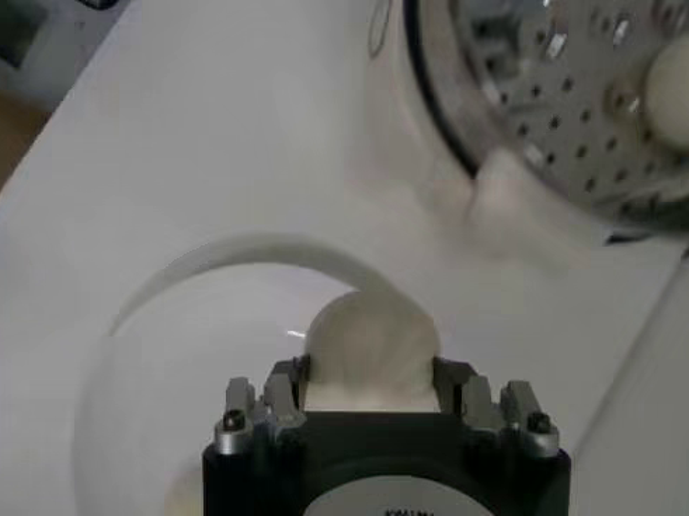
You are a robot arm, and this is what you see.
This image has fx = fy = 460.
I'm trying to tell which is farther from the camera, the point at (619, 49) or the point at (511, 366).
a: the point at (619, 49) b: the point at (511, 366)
b: the point at (511, 366)
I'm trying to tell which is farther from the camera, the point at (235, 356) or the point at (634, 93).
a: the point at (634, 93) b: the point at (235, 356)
b: the point at (235, 356)
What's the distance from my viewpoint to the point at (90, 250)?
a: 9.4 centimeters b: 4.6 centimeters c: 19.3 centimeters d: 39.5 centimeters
d: 39.5 centimeters
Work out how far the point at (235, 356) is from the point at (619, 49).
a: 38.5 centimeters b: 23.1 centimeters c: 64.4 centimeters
a: 38.5 centimeters
